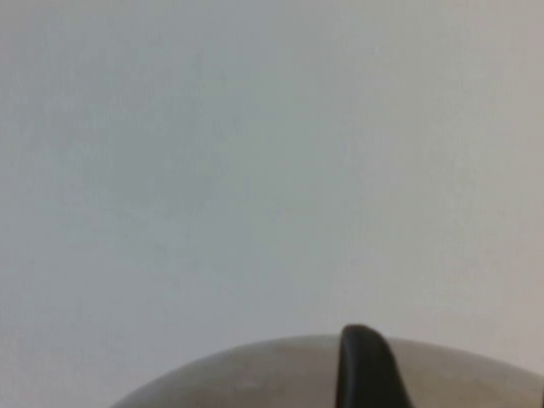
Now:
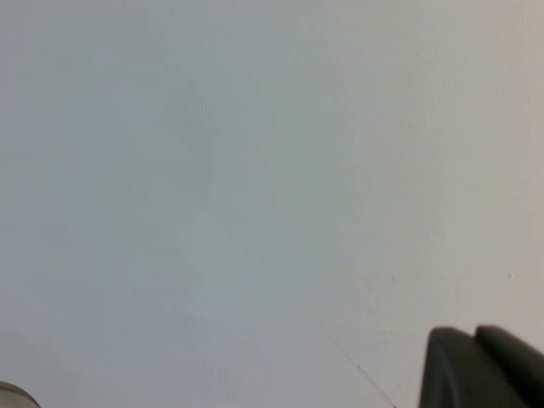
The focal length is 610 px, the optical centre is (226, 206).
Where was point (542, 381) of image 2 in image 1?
on the gripper
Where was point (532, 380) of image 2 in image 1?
on the gripper
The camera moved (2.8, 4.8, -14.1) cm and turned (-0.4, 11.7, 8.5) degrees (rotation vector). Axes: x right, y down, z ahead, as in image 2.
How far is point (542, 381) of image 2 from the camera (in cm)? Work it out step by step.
Match in image 1: it moves with the camera, so can't triangulate
Estimated depth: about 9.4 cm
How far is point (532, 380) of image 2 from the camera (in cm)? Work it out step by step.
Match in image 1: it moves with the camera, so can't triangulate
Estimated depth: about 9.4 cm
